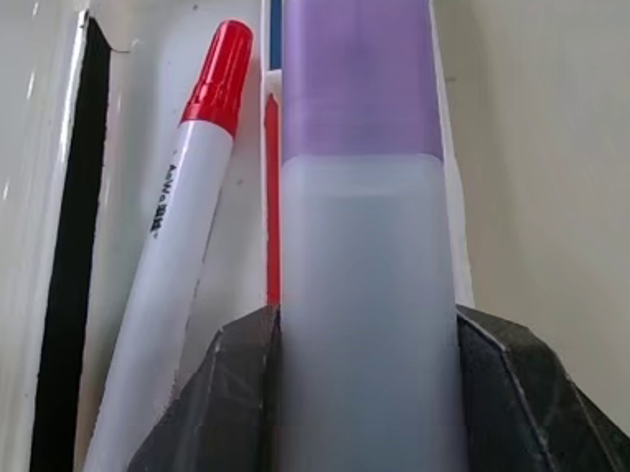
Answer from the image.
How far from the spot at pixel (409, 111) is the spot at pixel (215, 83)?
A: 3cm
B: 2cm
C: 7cm
D: 1cm
Answer: C
So how far is the spot at pixel (304, 177) from the spot at pixel (83, 109)?
A: 17cm
B: 8cm
C: 12cm
Answer: B
Am I right that the spot at pixel (409, 111) is closer to the camera than the spot at pixel (573, 160), or not?
A: Yes
B: No
Answer: A
distance camera the spot at pixel (83, 109)
A: 16cm
B: 7cm
C: 11cm
Answer: A
From where the camera stands, is the spot at pixel (215, 83) or the spot at pixel (304, 177) closer?
A: the spot at pixel (304, 177)
B: the spot at pixel (215, 83)
Answer: A
How far is the spot at pixel (70, 301) from where the picture was taken?
A: 14cm
B: 29cm
Answer: A
